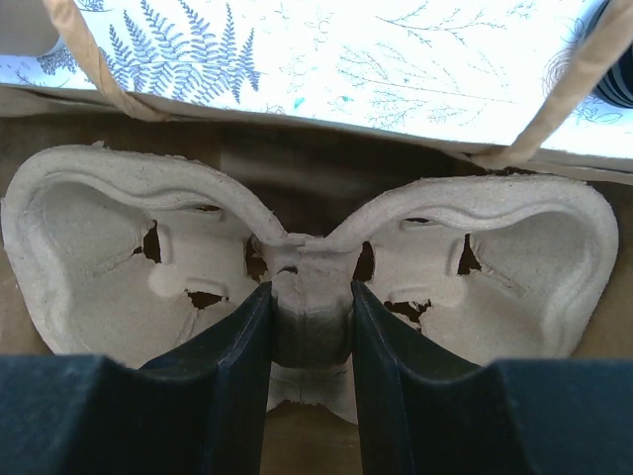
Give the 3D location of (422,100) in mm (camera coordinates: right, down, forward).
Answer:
(88, -117, 320)

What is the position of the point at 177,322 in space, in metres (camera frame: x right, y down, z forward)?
(-0.058, 0.033, 0.161)

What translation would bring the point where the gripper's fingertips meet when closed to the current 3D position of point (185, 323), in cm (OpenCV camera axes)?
(-5.4, 1.5, 1.3)

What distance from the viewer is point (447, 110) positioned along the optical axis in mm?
320

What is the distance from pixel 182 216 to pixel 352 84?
0.23 meters

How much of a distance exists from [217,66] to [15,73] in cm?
17.3

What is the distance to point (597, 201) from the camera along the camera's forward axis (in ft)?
0.36

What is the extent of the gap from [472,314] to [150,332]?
5.09 inches

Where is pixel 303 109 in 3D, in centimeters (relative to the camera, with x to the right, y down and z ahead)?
(-1.2, -11.3, 33.1)

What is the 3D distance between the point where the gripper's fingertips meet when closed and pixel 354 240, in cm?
4.1

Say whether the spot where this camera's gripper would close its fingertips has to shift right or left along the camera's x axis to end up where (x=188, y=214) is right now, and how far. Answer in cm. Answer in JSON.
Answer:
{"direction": "left", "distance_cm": 4.8}

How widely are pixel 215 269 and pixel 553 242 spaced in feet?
0.41

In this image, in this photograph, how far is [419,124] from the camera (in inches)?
12.82

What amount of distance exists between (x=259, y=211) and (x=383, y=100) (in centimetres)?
24.8

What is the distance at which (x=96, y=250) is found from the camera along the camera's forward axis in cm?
14.3

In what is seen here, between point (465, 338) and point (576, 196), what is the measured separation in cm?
7.1

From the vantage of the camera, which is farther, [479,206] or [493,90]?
[493,90]

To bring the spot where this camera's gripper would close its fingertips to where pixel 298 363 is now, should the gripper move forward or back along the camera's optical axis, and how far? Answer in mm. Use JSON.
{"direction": "back", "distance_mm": 24}

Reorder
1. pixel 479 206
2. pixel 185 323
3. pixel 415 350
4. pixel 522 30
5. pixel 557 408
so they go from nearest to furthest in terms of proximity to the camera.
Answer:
1. pixel 557 408
2. pixel 415 350
3. pixel 479 206
4. pixel 185 323
5. pixel 522 30

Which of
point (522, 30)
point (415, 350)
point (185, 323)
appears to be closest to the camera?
point (415, 350)

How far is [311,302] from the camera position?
117 mm

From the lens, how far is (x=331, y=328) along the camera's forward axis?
0.12 metres

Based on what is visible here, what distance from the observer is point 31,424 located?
30 millimetres

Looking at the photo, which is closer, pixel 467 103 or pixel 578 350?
pixel 578 350

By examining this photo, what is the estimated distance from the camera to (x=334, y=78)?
0.32 meters

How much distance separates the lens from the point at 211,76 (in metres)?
0.33

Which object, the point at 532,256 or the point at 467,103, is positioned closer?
the point at 532,256
